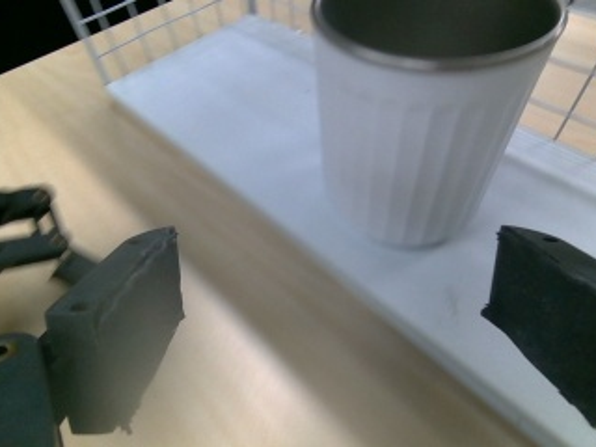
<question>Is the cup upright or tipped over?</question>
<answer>upright</answer>
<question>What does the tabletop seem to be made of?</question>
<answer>light wood</answer>
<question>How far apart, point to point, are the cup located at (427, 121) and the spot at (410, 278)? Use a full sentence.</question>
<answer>A straight line from the cup located at (427, 121) to the spot at (410, 278) would be 8.2 cm long.</answer>
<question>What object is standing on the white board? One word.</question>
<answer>cup</answer>
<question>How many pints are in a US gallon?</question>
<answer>8 pints</answer>
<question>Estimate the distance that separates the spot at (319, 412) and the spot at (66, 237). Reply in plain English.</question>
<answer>Straight-line distance, the spot at (319, 412) to the spot at (66, 237): 13.5 cm.</answer>
